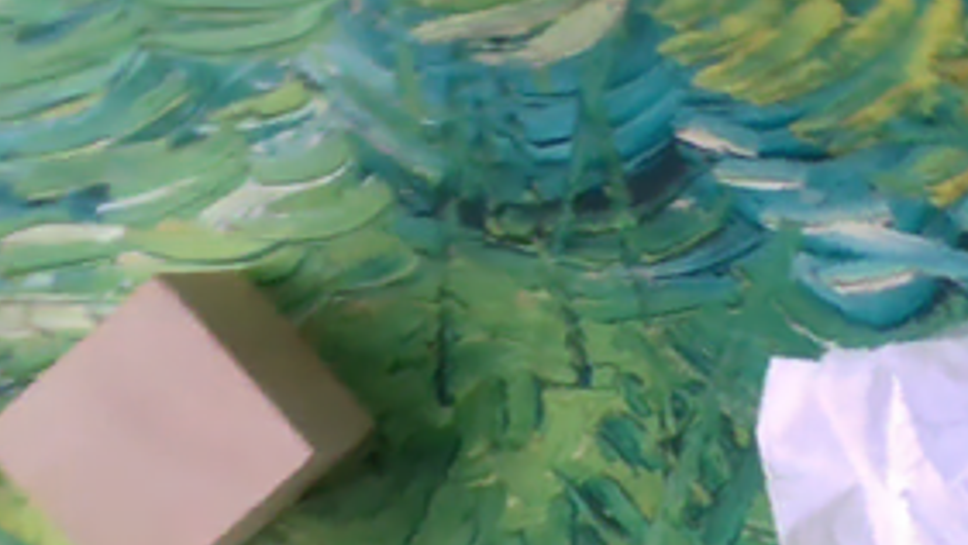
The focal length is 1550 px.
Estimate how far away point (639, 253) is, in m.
0.433
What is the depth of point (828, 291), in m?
0.431
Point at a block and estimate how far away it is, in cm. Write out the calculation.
Location: (187, 422)
Edge pixels: (61, 529), (293, 328)
Size in pixels = sqrt((293 - 61)**2 + (529 - 328)**2) = 307 px
Actual size ~ 7.7 cm
Depth = focal length * actual size / size in pixels = 1550 * 7.7 / 307 = 38.9 cm
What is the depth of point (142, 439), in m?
0.378
